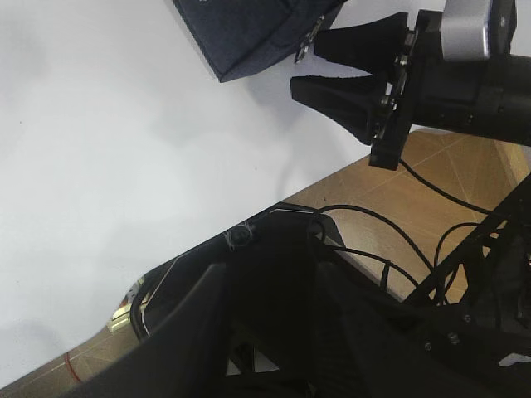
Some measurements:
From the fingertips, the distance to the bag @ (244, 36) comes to 0.227 metres.
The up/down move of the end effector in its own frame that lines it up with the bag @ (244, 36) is 0.070 metres up.
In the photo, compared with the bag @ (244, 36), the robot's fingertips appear lower.
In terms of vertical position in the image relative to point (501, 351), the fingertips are further up.
